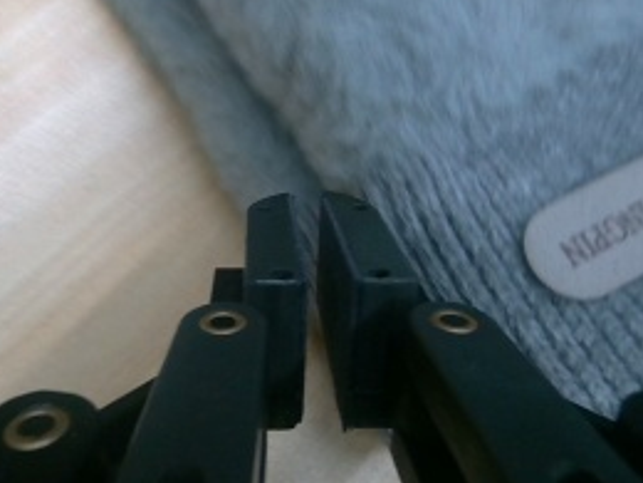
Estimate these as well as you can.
Is the point at <63, 73> in front of the point at <199, 439>, as seen from the camera? (Y/N)
N
The point at <421, 479> and the point at <241, 231>: how much farther off is the second one?
roughly 6.7 cm
What's the distance to the point at <228, 216> from the camera position?
roughly 14.0 cm
What's the depth of the point at <248, 157> in this frame?
roughly 13.0 cm
Estimate the camera's range to the point at <300, 172>.
roughly 12.5 cm
What distance separates the point at <199, 439> from the point at <63, 73>?
roughly 11.9 cm
How far is the point at <300, 172> located from the point at <248, 157>?
roughly 1.5 cm
